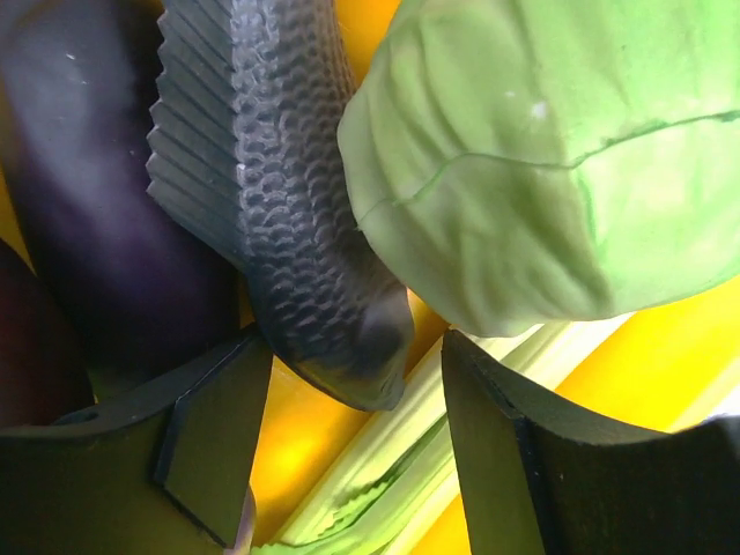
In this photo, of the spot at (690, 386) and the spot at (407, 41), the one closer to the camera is the spot at (407, 41).
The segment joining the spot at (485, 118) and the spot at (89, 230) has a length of 87 millimeters.
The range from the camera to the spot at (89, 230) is 100 millimeters.
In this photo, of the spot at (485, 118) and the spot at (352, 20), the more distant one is the spot at (352, 20).
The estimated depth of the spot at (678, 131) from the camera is 67 millimeters.
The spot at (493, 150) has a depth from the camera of 74 millimeters.
